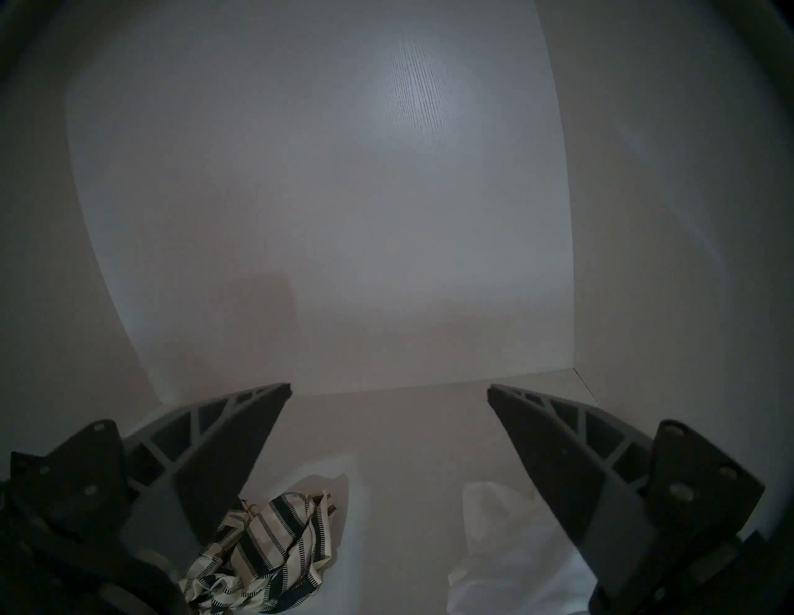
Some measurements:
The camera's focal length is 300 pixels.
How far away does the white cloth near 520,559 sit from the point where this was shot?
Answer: Estimated at 231mm.
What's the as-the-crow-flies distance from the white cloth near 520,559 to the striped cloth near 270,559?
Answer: That's roughly 240mm.
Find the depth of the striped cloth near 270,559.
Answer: Roughly 257mm from the viewpoint.
